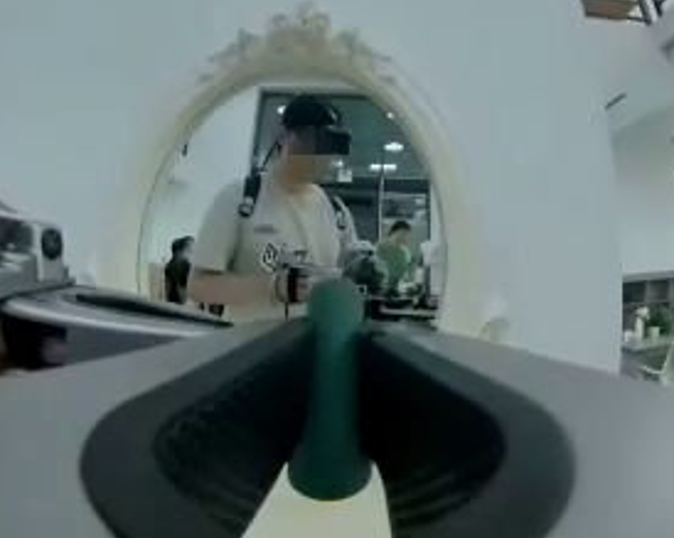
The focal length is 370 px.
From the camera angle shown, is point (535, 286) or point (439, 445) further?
point (535, 286)

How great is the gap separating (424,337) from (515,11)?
0.647 metres

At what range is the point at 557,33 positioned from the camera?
495 millimetres

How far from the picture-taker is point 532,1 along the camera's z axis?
48.9cm

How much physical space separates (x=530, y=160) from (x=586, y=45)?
0.276 meters

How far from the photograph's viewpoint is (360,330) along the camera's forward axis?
0.119 meters

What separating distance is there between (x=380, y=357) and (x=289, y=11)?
21.96 inches

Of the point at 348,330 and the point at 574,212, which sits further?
the point at 574,212

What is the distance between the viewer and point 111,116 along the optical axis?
1.748 ft

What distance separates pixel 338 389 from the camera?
0.119m

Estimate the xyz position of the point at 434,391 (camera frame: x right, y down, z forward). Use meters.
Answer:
(0.021, 0.028, 0.086)

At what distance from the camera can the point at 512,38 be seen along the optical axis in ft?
1.602

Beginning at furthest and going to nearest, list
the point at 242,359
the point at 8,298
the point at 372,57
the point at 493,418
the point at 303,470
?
1. the point at 372,57
2. the point at 8,298
3. the point at 303,470
4. the point at 242,359
5. the point at 493,418

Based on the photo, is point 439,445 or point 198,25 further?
point 198,25

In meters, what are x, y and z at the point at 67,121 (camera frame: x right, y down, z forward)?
(-0.494, -0.232, 0.545)

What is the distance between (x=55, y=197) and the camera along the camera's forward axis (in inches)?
21.68

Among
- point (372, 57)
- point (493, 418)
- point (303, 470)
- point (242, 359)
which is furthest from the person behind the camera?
point (372, 57)

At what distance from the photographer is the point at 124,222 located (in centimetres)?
53.8

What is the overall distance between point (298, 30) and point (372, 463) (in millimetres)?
541

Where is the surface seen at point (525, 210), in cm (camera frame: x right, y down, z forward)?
(26.8, -7.1, 49.8)

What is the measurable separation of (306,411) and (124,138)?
0.585 m

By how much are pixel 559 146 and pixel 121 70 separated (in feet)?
2.471

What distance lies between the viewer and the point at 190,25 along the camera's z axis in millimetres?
515
